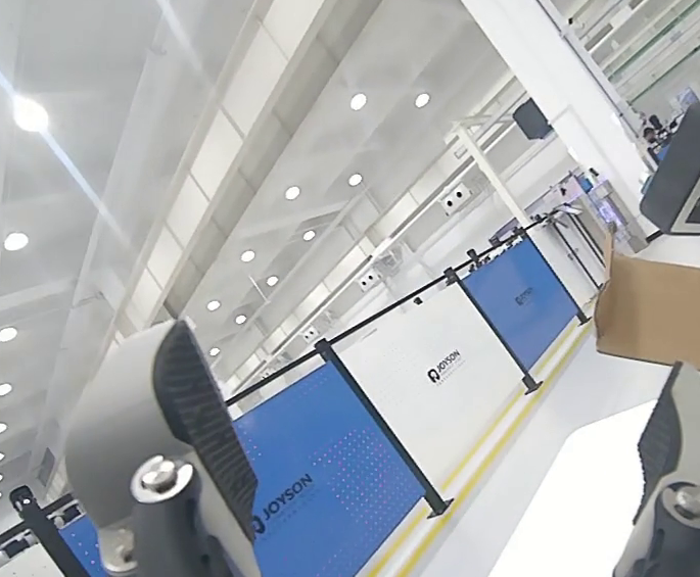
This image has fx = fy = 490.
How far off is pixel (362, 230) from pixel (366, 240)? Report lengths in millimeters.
~161 mm

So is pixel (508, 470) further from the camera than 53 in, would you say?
yes

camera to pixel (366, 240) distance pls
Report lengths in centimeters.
~693.2 cm

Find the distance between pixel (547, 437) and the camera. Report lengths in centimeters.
~272.3 cm

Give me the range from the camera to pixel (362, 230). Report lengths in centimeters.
~697.6 cm

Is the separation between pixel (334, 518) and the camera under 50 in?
no

